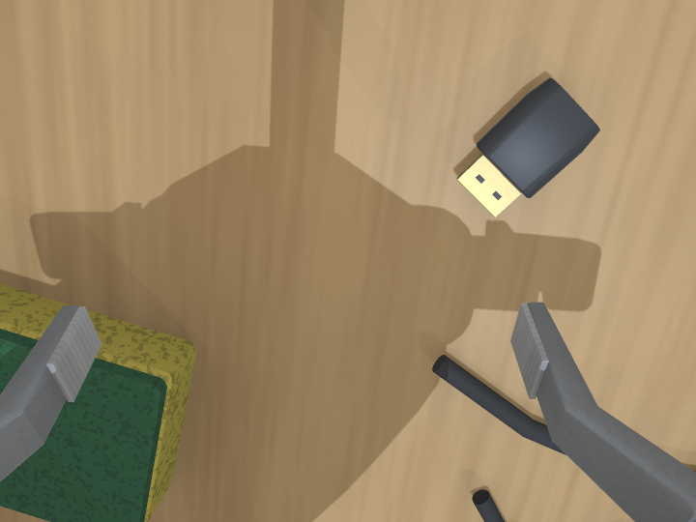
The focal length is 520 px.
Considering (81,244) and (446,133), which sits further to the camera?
(81,244)

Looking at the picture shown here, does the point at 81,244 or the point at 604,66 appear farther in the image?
the point at 81,244

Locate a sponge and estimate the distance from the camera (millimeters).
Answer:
(106, 422), 144 millimeters

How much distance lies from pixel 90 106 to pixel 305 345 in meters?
0.092

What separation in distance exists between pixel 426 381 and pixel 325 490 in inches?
2.20

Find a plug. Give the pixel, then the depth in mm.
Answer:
(528,147), 126 mm

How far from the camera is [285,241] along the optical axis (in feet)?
0.493

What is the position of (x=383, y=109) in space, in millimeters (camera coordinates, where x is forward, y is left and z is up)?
(135, -9, 39)

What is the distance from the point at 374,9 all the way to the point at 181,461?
0.157 meters

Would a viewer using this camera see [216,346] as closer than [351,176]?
No

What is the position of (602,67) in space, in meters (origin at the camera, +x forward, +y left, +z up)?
(0.126, -0.062, 0.047)

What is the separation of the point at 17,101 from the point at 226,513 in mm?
150

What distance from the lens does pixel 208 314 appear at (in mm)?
161

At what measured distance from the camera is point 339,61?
5.22 inches

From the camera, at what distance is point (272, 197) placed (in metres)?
0.147

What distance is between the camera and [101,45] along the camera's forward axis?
0.138 m

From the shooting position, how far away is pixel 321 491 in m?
0.179

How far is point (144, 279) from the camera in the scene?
0.525 ft

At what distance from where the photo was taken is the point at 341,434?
0.558 feet
